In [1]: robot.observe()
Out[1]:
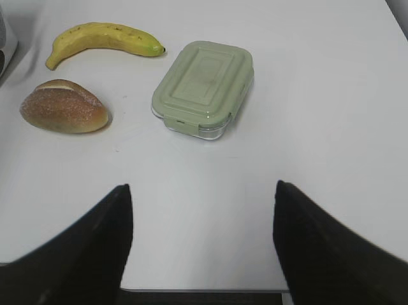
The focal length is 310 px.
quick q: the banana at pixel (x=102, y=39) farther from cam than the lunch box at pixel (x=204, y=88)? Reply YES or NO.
YES
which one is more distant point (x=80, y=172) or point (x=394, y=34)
point (x=394, y=34)
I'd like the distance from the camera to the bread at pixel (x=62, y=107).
39.1cm
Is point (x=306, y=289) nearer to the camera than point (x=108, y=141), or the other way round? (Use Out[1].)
point (x=306, y=289)
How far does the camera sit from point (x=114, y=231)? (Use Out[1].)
9.8cm
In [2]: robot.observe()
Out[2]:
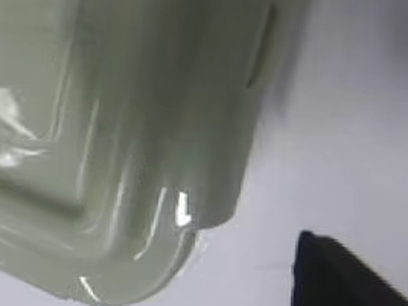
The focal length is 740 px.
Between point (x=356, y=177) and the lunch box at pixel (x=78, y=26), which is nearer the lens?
the lunch box at pixel (x=78, y=26)
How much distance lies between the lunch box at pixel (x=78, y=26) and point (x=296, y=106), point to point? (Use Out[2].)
7.2cm
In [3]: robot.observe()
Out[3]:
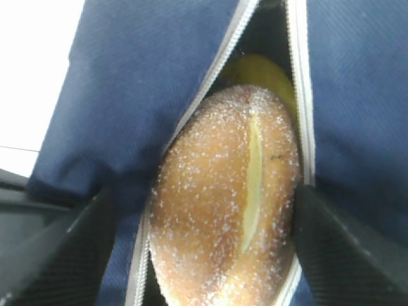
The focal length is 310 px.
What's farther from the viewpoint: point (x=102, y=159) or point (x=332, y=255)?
point (x=102, y=159)
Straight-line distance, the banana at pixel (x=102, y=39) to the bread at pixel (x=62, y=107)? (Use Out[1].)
17.7cm
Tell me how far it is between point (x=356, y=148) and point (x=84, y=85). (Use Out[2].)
8.0cm
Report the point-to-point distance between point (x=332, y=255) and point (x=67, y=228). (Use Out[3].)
7.4cm
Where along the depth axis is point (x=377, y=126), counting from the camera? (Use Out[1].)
40.4cm
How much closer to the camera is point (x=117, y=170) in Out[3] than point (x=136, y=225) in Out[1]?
24.0cm
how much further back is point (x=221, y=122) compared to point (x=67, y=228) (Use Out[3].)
2.5cm
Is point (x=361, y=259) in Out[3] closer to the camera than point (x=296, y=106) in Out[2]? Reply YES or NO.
YES
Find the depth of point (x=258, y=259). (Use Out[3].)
10.8cm
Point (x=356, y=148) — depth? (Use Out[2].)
20.4cm
